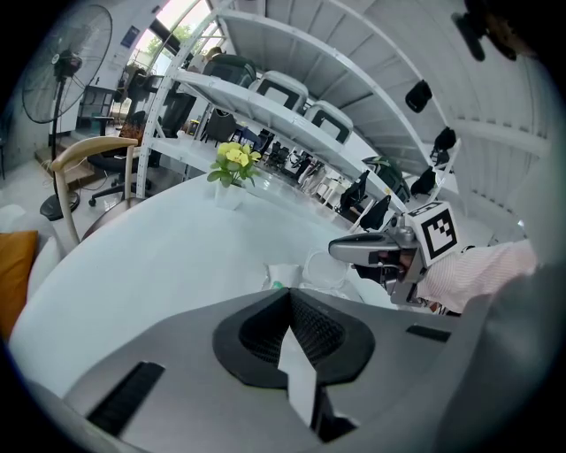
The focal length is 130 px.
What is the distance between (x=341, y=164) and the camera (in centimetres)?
77.8

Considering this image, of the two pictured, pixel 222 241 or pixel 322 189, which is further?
pixel 322 189

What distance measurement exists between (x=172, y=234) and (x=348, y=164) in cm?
80.8

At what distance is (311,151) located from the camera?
3.303 ft

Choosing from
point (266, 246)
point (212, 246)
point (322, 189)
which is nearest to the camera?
point (212, 246)

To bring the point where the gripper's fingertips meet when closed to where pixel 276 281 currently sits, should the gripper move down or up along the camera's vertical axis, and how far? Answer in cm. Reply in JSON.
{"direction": "down", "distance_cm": 2.1}

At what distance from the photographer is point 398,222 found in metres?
0.179

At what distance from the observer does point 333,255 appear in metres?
0.201

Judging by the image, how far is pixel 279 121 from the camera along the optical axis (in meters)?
0.623

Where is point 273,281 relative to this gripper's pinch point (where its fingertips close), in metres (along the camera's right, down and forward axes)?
(-0.024, 0.023, 0.058)

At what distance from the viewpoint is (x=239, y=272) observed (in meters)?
0.190

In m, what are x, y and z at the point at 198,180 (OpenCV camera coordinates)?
(-0.274, -0.138, 0.365)

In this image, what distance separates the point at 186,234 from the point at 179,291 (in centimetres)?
10.2

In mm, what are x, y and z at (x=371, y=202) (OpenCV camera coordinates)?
(1029, -269, 1425)

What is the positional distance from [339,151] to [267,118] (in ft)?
1.658

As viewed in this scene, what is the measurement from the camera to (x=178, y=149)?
1.632 feet

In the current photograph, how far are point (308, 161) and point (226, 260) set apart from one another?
14.974ft

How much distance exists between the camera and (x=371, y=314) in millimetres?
56

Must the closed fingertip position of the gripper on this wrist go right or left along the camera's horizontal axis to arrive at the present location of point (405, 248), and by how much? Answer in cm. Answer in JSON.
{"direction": "right", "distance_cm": 15.3}

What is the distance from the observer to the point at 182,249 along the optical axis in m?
0.165

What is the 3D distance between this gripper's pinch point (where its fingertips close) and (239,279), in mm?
106

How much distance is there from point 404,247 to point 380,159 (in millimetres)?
994

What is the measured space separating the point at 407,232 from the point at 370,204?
61.51 inches

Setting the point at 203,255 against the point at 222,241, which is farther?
the point at 222,241

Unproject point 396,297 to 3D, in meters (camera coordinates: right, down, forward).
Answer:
(0.177, 0.117, 0.161)

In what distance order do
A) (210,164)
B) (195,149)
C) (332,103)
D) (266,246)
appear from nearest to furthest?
1. (266,246)
2. (210,164)
3. (195,149)
4. (332,103)

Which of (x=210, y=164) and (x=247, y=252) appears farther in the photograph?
(x=210, y=164)
